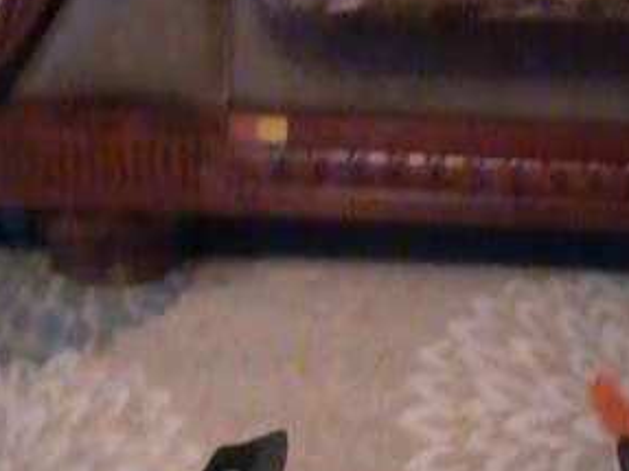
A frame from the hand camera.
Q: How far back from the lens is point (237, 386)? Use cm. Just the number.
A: 68.4
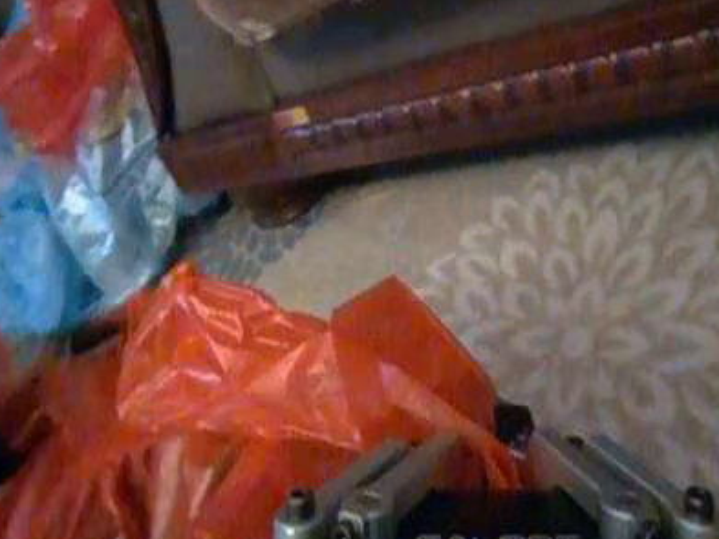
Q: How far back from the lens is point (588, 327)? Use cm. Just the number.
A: 54.5
